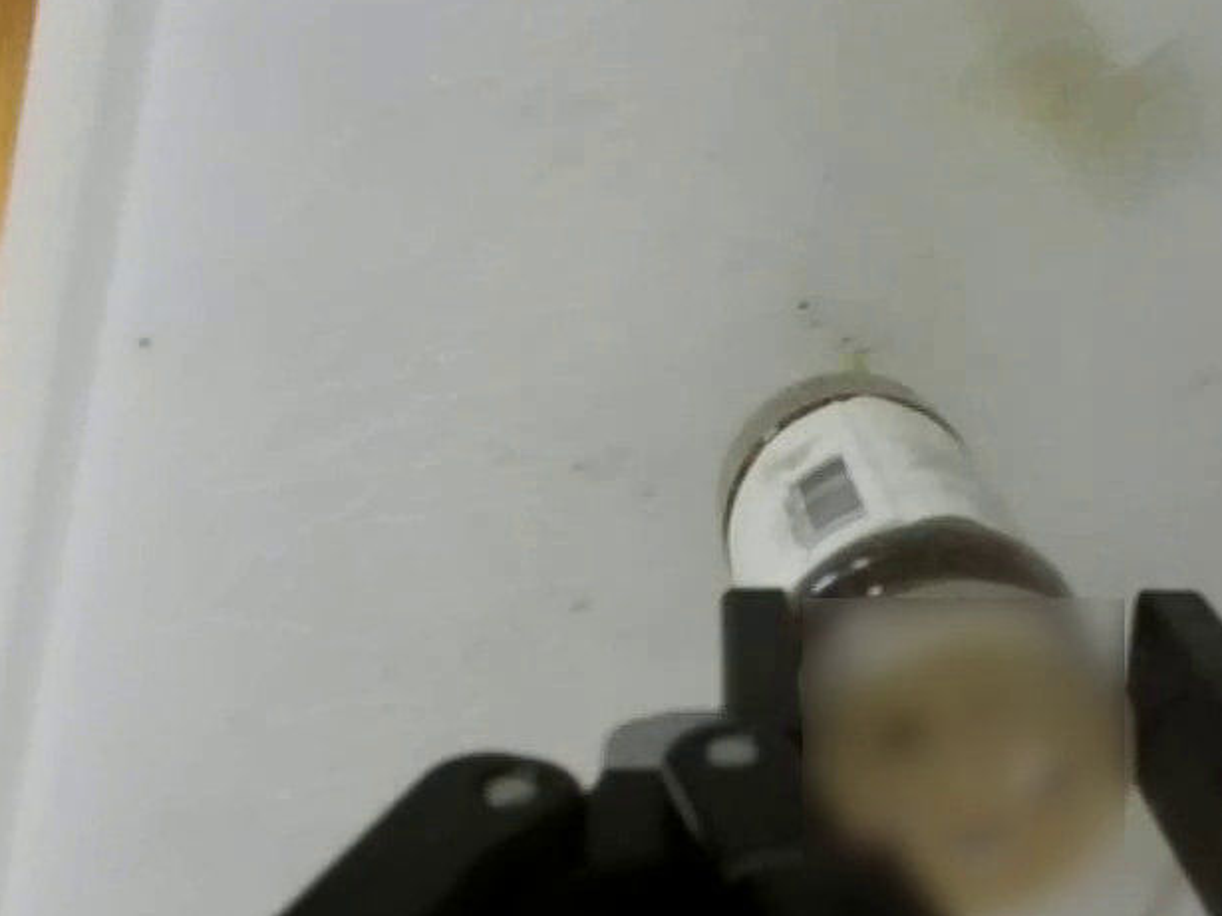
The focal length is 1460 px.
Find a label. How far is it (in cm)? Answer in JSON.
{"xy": [861, 471], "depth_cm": 19.8}
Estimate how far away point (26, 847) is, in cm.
32.3
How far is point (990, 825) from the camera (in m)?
0.164
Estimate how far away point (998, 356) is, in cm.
28.0
